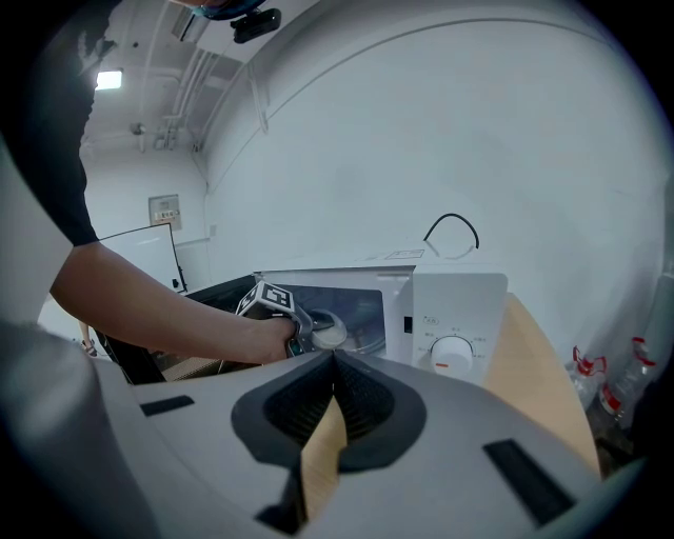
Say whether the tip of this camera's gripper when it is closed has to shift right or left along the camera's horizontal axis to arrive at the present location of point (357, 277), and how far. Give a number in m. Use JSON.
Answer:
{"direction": "right", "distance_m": 0.031}

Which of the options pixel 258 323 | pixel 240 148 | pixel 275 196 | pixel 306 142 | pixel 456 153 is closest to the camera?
pixel 258 323

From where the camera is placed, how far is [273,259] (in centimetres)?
117.2

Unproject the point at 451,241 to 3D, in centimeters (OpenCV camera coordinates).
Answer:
(43.8, -11.4, 53.3)

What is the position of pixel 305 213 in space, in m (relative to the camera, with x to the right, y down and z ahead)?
(-0.184, -0.337, 0.881)

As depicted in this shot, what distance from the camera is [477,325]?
0.102 meters

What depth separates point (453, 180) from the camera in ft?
1.535

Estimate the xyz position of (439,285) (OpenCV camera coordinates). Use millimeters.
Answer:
(82, 12, 115)

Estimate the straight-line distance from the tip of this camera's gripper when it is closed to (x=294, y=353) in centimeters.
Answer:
14.2

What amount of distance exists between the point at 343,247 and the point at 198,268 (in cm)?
215.7

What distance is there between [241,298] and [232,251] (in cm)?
164.2

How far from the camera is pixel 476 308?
101mm

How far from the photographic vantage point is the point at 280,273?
0.941 feet

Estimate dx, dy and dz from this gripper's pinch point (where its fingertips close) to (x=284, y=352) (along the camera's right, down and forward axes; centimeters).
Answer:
(-6.8, 6.3, 10.0)

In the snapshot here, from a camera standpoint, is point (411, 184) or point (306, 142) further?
point (306, 142)

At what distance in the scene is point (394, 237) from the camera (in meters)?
0.655

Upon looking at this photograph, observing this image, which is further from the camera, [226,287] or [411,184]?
[411,184]

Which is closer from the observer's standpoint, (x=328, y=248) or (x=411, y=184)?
(x=411, y=184)

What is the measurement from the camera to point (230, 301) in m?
0.288

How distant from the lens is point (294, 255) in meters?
1.024

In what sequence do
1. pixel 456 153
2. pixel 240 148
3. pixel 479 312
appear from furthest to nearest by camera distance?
pixel 240 148 > pixel 456 153 > pixel 479 312

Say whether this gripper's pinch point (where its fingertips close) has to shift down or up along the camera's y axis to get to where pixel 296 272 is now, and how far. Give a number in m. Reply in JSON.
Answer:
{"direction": "up", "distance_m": 0.051}

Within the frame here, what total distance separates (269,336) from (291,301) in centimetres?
7.6

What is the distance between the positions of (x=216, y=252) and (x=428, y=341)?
2561 millimetres

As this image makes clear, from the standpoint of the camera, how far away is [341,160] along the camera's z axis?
2.238 feet

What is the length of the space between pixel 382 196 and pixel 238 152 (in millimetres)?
1474

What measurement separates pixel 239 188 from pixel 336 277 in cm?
156.8
